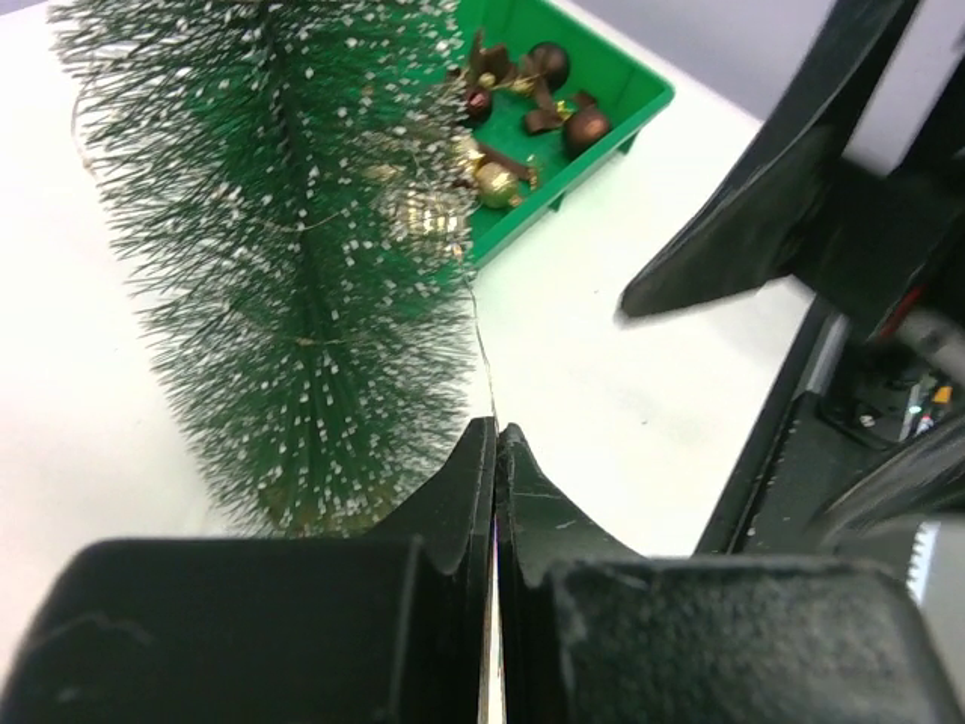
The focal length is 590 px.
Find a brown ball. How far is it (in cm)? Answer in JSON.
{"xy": [588, 124], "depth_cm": 53.8}
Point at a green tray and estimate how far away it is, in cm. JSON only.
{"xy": [631, 94], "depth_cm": 58.6}
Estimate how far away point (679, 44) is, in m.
0.730
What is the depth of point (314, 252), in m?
0.166
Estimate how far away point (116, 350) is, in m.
0.372
